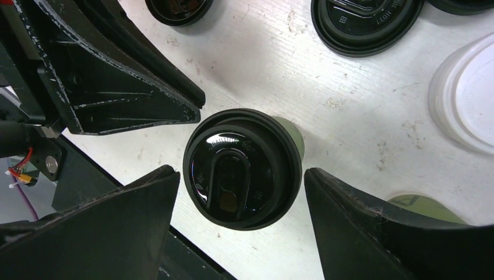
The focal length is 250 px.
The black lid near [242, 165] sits 1.3 centimeters from the gripper's fingertips.
